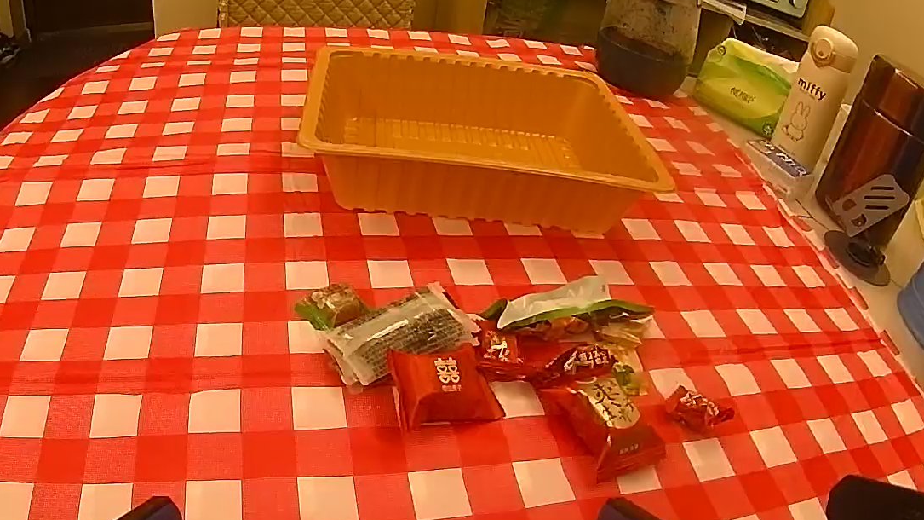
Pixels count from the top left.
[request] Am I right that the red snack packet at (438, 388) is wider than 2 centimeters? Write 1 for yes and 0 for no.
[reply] 1
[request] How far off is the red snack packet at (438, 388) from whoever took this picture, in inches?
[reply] Looks like 12.6 inches.
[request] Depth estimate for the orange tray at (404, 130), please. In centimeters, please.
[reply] Roughly 56.2 centimeters.
